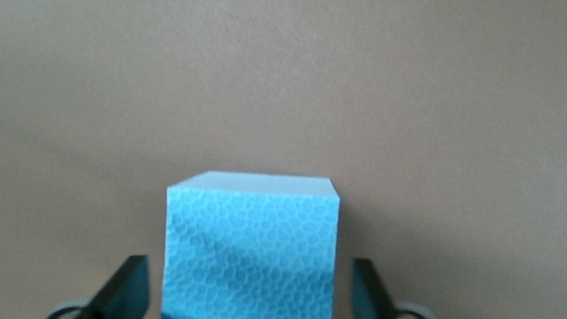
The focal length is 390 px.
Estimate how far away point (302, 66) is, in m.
0.190
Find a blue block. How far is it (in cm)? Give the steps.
Position in the image: (249, 267)
Endpoints: (165, 266), (332, 274)
Size in the image = √((332 − 165)² + (274 − 266)²) = 167 px
True size ≈ 5.8 cm
Distance = focal length × true size ÷ size in the image = 390 × 5.8 ÷ 167 = 13.5 cm
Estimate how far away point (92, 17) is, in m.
0.198
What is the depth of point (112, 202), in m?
0.194
